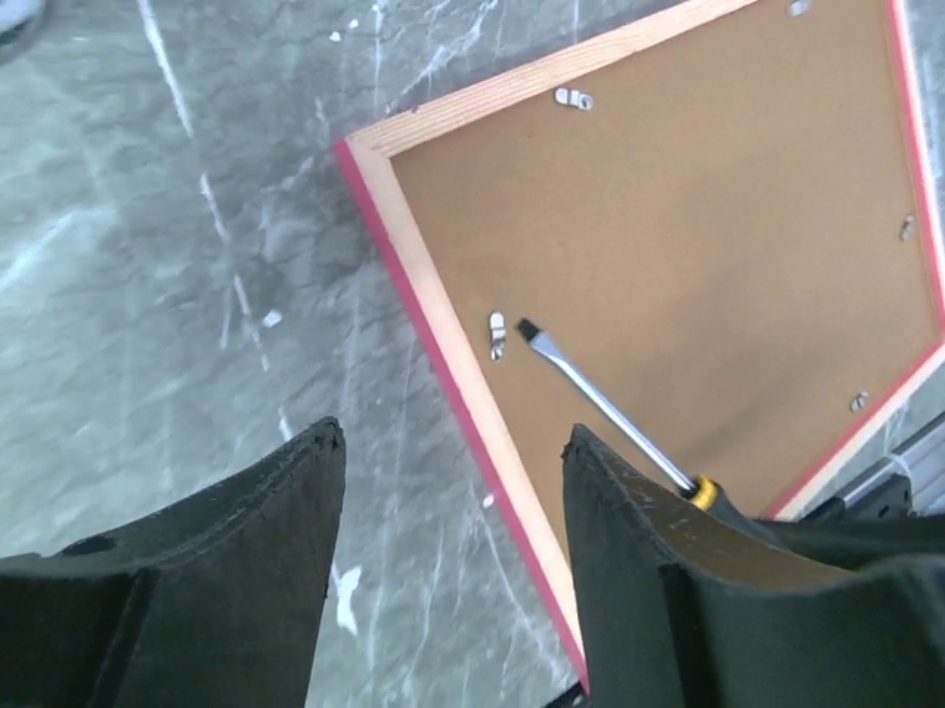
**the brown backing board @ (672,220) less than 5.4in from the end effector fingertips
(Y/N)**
N

